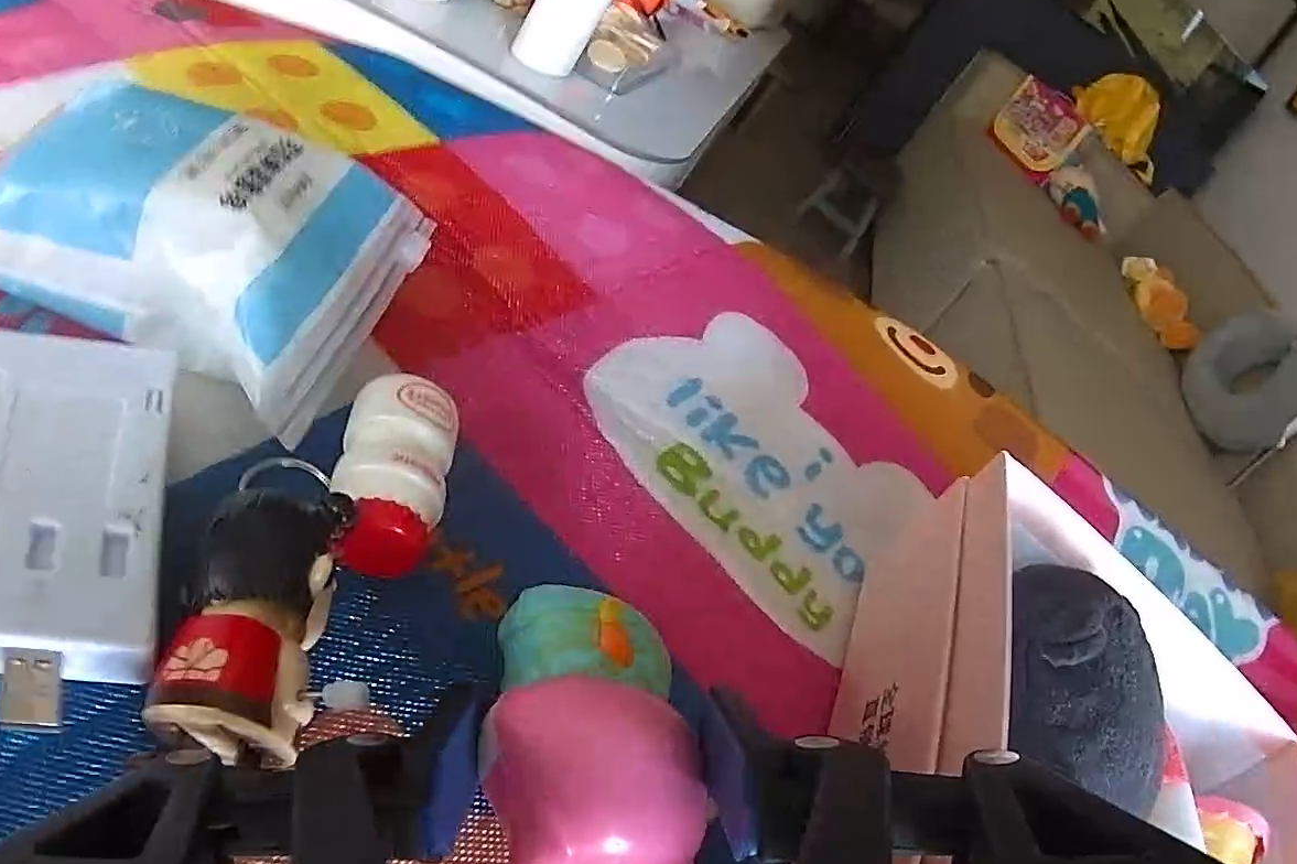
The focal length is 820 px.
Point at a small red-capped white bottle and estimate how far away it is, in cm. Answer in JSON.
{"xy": [396, 471], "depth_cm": 17.4}
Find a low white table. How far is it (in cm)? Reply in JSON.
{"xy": [688, 96], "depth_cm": 87.5}
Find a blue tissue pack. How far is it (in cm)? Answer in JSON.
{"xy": [170, 217], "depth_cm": 16.1}
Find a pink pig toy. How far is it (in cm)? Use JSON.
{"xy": [594, 790], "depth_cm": 11.4}
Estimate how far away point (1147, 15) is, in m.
1.848
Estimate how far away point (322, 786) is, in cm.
8.1
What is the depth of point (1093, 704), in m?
0.183
